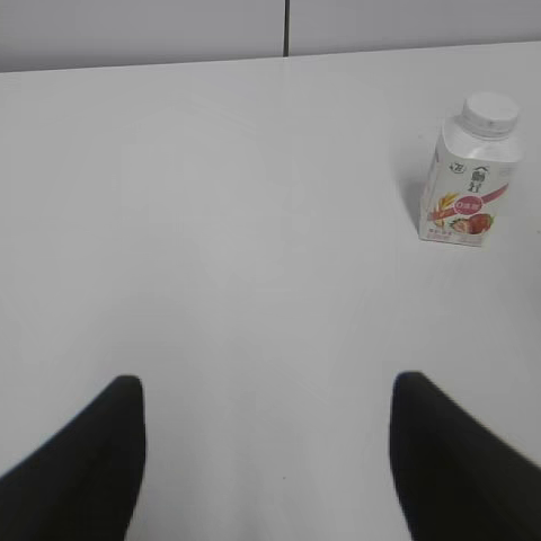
**Question:** gripper aperture needed for the cap?
A) 7 millimeters
B) 12 millimeters
C) 21 millimeters
D) 34 millimeters
**Answer:** D

**Question:** What depth would a depth sensor at the camera report for the bottle?
A) 1164 millimeters
B) 658 millimeters
C) 211 millimeters
D) 372 millimeters
**Answer:** D

